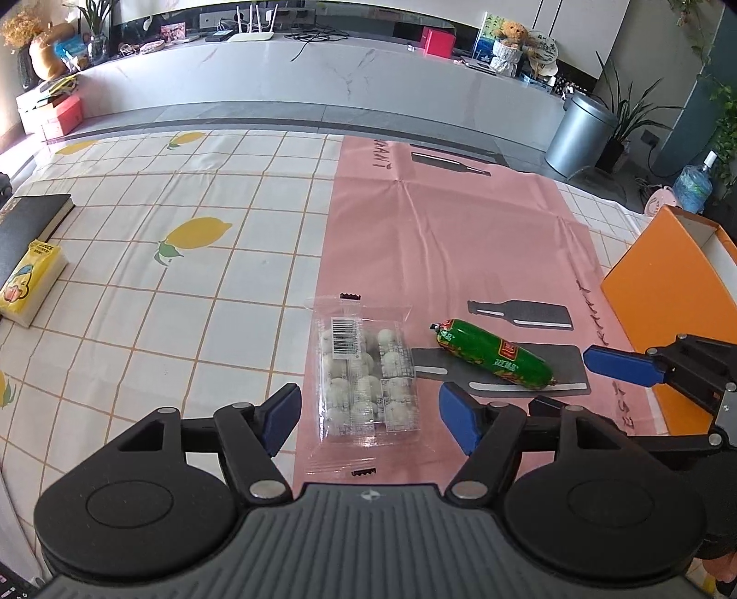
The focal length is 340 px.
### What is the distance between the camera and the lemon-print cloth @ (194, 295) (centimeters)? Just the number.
21.9

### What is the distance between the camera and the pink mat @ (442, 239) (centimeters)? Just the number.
28.9

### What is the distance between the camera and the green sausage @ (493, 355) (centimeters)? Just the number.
20.6

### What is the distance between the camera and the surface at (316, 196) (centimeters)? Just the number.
29.8

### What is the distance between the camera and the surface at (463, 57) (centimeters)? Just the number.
127.9

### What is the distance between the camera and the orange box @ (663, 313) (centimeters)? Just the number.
22.0

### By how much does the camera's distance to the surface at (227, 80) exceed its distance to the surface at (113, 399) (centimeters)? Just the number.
102.8

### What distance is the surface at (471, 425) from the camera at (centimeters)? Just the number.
10.4

